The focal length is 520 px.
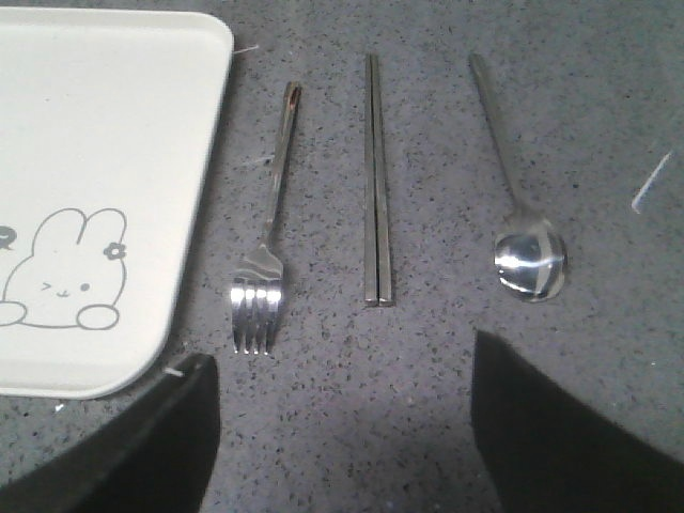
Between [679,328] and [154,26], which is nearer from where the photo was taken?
[679,328]

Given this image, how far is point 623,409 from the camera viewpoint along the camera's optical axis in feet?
0.77

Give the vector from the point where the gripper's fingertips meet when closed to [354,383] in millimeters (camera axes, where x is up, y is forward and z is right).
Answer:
(-32, 127, 4)

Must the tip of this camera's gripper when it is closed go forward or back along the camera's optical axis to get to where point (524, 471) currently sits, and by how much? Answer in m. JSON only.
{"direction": "back", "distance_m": 0.025}

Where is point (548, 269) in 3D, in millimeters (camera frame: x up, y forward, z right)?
(-13, 272, 108)

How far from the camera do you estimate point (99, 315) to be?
260 mm

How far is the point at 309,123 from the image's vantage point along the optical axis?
0.33m

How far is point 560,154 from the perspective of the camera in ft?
1.03

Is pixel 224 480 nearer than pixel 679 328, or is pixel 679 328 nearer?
pixel 224 480

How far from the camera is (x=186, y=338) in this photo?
0.26 meters

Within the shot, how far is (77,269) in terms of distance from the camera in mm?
273

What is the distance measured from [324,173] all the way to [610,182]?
164 mm

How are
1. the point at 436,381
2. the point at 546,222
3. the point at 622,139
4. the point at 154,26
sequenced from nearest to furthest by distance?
the point at 436,381
the point at 546,222
the point at 622,139
the point at 154,26

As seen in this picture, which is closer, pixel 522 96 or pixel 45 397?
pixel 45 397

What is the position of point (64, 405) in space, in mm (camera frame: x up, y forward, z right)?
(-73, 239, -124)

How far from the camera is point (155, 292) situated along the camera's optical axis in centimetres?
26.6

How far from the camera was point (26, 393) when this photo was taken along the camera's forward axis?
8.95 inches

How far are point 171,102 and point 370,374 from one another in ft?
0.70

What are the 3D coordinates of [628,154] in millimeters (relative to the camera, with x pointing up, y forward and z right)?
(53, 314, 171)

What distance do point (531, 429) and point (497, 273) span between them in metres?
0.19

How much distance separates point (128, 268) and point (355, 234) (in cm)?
12.0

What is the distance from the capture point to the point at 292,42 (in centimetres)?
37.1

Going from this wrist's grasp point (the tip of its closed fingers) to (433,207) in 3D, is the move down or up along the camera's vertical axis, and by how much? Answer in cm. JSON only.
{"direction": "up", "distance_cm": 5.2}

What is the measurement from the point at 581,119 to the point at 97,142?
0.30 meters

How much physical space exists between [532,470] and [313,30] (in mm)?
351

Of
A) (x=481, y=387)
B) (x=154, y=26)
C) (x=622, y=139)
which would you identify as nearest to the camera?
(x=481, y=387)

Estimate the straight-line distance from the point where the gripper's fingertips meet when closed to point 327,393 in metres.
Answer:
0.13
